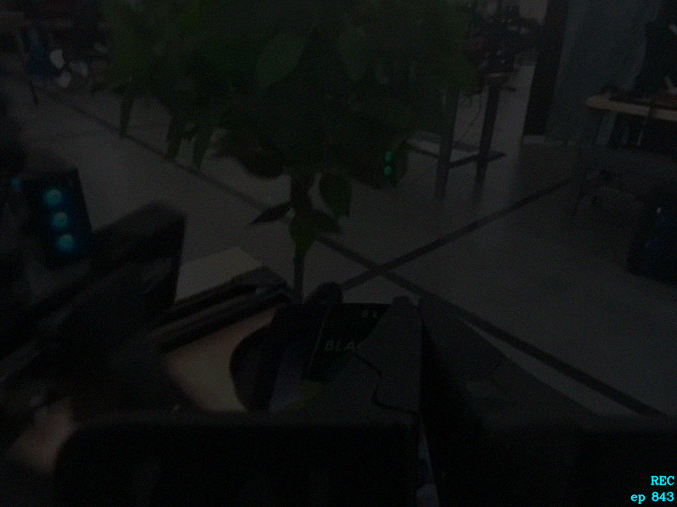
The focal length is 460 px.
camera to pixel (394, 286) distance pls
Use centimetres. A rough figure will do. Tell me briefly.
Somewhere near 235 centimeters.
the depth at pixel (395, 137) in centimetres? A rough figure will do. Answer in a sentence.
It's roughly 28 centimeters from the lens.
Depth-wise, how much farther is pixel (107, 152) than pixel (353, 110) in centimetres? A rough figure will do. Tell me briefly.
Looks like 352 centimeters.
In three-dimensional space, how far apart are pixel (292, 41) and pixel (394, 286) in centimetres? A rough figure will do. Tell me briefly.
Around 216 centimeters, point to point.
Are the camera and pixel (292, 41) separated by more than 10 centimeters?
Yes.
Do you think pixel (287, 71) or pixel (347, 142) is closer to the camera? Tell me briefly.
pixel (287, 71)
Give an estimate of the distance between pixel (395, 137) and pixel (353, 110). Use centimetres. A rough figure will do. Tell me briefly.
3 centimeters or so.
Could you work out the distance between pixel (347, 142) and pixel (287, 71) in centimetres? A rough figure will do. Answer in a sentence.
It's about 6 centimeters.
